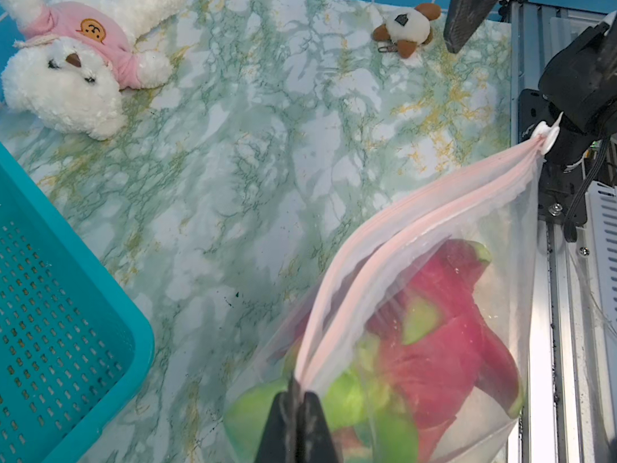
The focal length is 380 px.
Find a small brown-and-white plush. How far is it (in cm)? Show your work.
Position in the image: (408, 30)
Edge pixels: (392, 48), (429, 3)
Apparent size = √((429 − 392)² + (48 − 3)²) = 58 px
Actual size ≈ 9.1 cm
Distance = focal length × actual size / apparent size = 380 × 9.1 / 58 = 59.6 cm
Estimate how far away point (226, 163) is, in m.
0.50
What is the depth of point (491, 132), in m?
0.52
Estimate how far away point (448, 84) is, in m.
0.57
